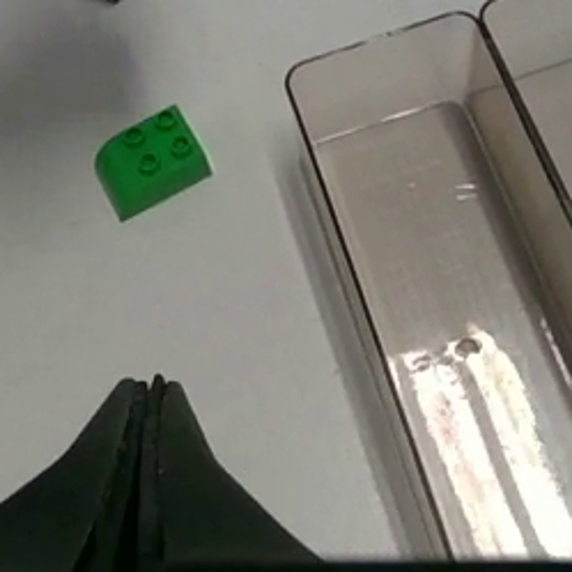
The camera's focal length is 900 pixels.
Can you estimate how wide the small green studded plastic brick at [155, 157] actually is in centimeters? ~4.7 cm
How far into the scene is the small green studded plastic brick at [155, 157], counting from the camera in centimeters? ~39.8 cm
